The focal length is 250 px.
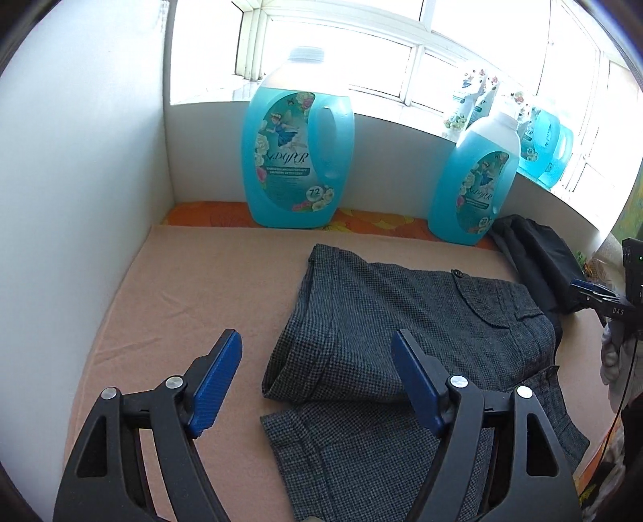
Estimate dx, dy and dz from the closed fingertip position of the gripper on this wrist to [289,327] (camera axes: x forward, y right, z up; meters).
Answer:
(0.068, -0.021, -0.015)

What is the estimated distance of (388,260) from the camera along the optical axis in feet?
1.196

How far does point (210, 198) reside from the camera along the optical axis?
1.395 ft

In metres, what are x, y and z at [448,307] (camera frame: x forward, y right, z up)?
(0.301, 0.180, -0.054)

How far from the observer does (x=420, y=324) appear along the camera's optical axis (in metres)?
0.264

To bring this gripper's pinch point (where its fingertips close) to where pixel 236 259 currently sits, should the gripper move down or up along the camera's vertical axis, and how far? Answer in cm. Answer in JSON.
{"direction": "up", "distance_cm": 4.5}

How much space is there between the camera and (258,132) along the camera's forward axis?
289 millimetres

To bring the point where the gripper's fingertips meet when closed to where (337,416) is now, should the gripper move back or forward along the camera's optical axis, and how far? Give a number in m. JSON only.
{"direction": "forward", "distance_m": 0.051}

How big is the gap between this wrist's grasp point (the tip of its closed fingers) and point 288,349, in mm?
73

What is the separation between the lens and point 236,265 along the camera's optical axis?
1.038ft

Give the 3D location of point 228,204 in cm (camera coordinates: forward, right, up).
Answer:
(42.7, -16.1, 11.7)

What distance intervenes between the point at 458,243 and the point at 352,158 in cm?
27.9

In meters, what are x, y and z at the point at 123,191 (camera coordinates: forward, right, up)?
(0.249, -0.260, 0.102)

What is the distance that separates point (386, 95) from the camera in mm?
914

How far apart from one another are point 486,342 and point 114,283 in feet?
1.619

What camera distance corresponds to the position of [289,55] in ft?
0.755

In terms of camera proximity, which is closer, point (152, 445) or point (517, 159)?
point (152, 445)

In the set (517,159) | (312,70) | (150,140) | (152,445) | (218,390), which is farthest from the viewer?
(517,159)

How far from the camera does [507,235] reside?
0.423 m

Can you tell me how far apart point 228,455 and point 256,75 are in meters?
1.175

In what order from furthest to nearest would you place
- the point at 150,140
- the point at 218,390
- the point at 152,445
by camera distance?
the point at 150,140, the point at 152,445, the point at 218,390

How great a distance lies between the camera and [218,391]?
8.4 cm

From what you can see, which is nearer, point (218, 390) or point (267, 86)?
point (218, 390)

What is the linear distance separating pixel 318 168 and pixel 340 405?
0.297 m

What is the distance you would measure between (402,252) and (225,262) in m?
0.270

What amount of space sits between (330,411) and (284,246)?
23.8 centimetres

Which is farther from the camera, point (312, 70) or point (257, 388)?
point (312, 70)
